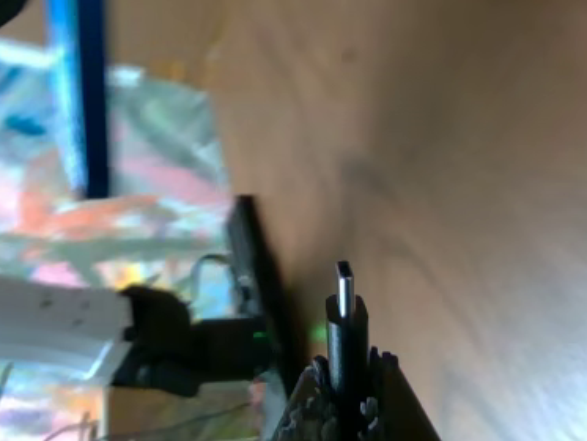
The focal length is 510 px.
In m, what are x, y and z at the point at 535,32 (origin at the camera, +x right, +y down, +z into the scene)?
(0.138, -0.107, 0.279)

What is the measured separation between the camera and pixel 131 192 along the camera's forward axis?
1.092m

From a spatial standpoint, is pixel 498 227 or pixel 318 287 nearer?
pixel 498 227

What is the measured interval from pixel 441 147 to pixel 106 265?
3.437ft

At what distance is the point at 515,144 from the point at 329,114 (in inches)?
9.19

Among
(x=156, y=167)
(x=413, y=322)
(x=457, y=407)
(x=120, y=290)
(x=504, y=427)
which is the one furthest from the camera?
(x=156, y=167)

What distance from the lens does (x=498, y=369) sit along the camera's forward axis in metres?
0.283

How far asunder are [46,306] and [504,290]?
0.341m

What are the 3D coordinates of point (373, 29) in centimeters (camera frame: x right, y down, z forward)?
(6.9, -16.4, 43.3)

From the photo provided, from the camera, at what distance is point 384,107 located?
408 mm

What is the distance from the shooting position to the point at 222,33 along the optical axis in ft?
2.740

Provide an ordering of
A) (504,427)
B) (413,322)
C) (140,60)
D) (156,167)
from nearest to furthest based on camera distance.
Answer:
(504,427)
(413,322)
(140,60)
(156,167)

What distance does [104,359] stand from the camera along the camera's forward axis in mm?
431

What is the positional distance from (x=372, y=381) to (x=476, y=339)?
24.3 cm

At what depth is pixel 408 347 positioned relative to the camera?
0.356 meters

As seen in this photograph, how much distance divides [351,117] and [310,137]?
79 mm

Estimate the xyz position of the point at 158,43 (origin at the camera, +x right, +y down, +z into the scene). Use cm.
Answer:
(-22.1, -29.3, 86.4)

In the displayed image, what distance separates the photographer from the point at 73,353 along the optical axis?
41.8 centimetres

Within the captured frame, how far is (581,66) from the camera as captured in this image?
25.1 centimetres

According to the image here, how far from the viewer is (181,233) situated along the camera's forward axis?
1212 mm

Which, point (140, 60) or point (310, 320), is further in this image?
point (140, 60)

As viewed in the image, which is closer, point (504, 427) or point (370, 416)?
point (370, 416)

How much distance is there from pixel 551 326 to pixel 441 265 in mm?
90
